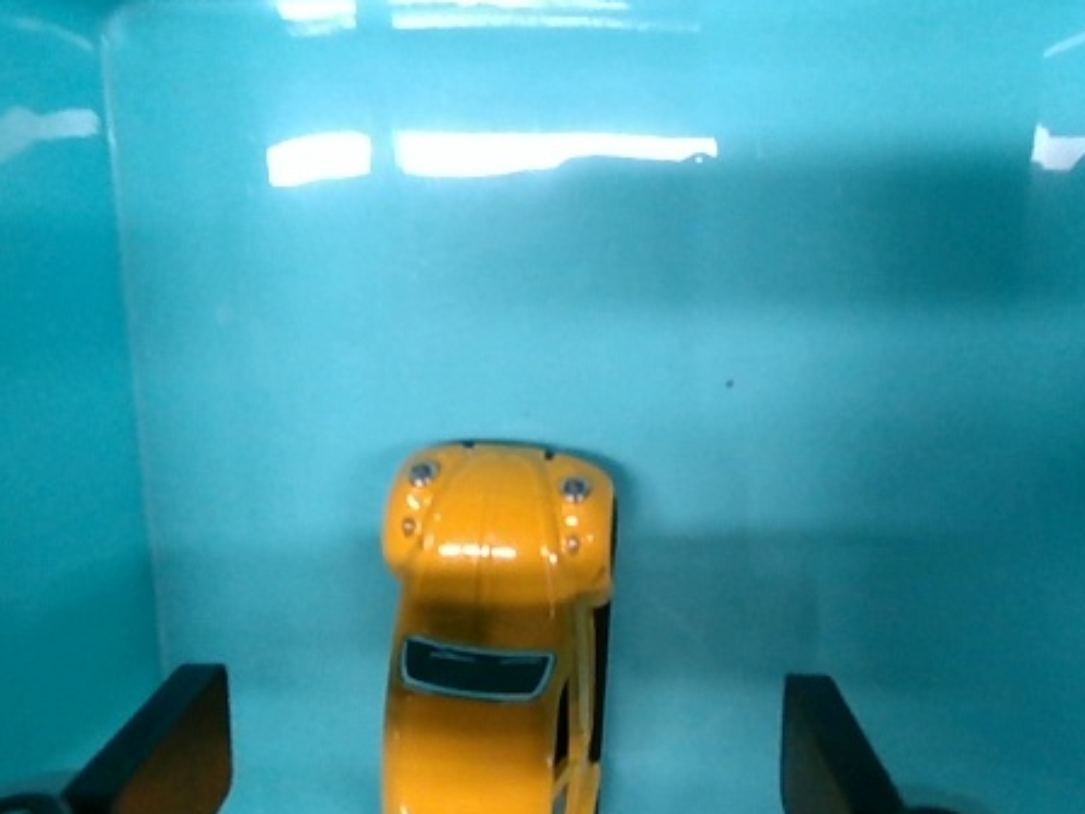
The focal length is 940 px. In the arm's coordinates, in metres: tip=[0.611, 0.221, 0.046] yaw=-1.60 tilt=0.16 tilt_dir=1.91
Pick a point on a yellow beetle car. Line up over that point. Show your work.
Yellow beetle car: pixel (488, 689)
Going straight down, the gripper lands at: (526, 681)
Gap right in the picture ≈ -0.007 m
Gap up in the picture ≈ -0.001 m
Picture right, in the arm's axes = (cos(yaw), sin(yaw)) = (cos(-1.60), sin(-1.60)) = (-0.029, -1.000)
Picture up, in the arm's axes = (-sin(yaw), cos(yaw)) = (1.000, -0.029)
Move = gap right × picture right + gap up × picture up = -0.007 × (-0.029, -1.000) + (-0.001) × (1.000, -0.029) = (-0.001, 0.007) m
Target = tip + move = (0.611, 0.221) + (-0.001, 0.007) = (0.610, 0.228) m
Distance to move = √((-0.001)² + 0.007²) = 0.007 m
Lined up to begin with (within 0.02 m)? 0.007 < 0.02, so yes
